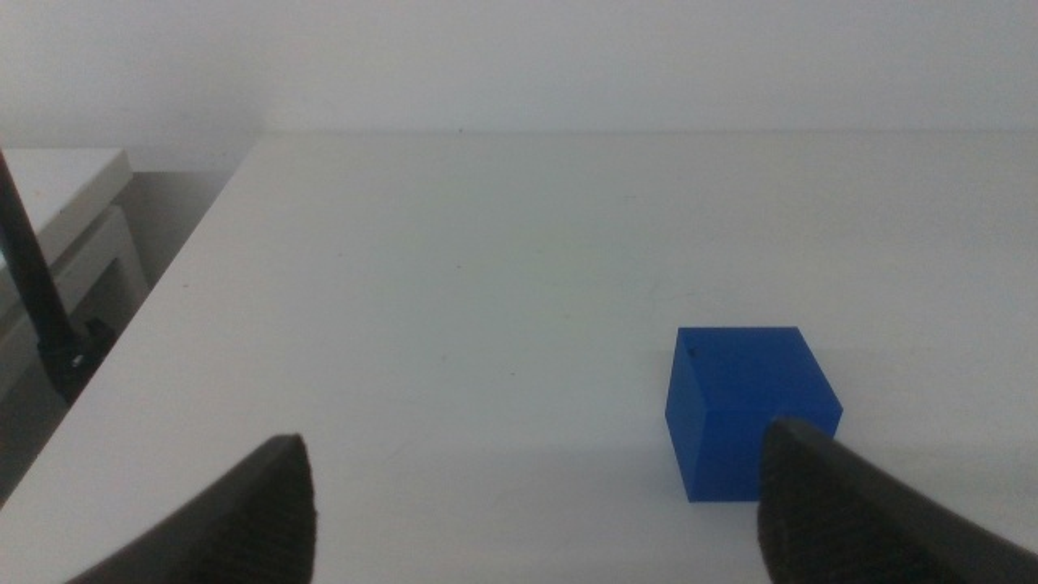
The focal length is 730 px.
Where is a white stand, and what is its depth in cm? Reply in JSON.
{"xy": [67, 205], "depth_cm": 50.2}
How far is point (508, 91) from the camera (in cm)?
59.9
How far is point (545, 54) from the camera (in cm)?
58.2
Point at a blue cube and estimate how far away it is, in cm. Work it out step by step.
Location: (750, 411)
Endpoints: (754, 328), (754, 500)
Apparent span = 500 - 328 = 172 px
Physical span ≈ 6.8 cm
Depth = focal length × physical span / apparent span = 730 × 6.8 / 172 = 28.9 cm
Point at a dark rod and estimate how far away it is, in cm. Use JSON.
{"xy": [34, 266], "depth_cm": 42.4}
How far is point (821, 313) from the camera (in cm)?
40.3
